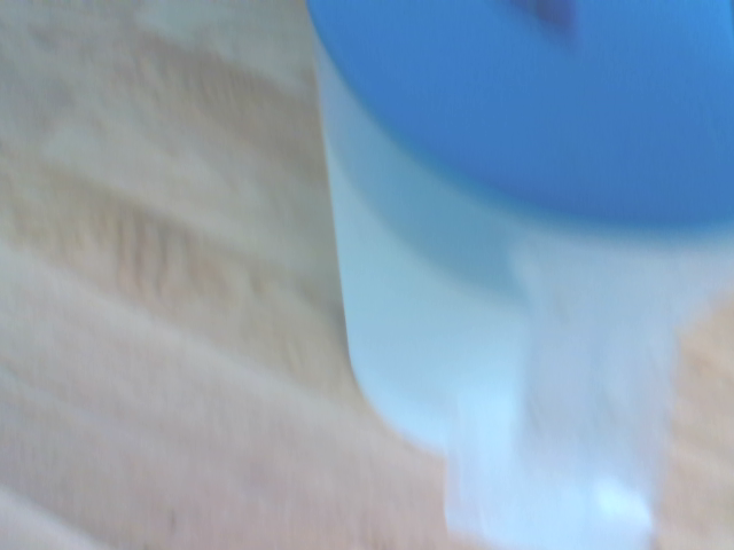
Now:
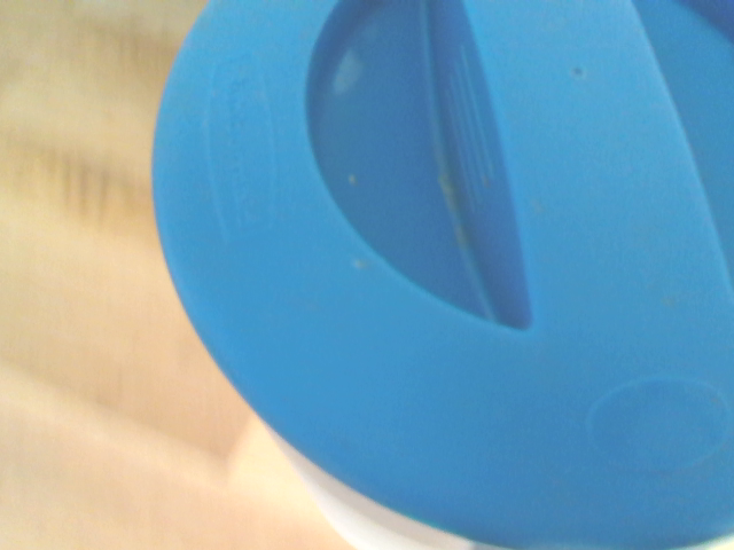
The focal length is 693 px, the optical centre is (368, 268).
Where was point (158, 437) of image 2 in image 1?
out of view
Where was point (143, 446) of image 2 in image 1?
out of view
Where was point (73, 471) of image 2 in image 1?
out of view
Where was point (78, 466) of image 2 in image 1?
out of view
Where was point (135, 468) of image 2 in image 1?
out of view
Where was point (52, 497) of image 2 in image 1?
out of view
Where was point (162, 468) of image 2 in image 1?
out of view
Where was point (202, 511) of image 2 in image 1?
out of view
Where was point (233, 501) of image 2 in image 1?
out of view
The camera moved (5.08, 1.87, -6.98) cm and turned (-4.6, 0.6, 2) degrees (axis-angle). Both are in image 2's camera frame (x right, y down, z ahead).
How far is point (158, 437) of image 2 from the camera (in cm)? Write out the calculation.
In image 1: out of view, so can't triangulate
Estimated depth ≈ 38.6 cm
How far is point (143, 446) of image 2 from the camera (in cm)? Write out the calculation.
In image 1: out of view, so can't triangulate
Estimated depth ≈ 38.4 cm
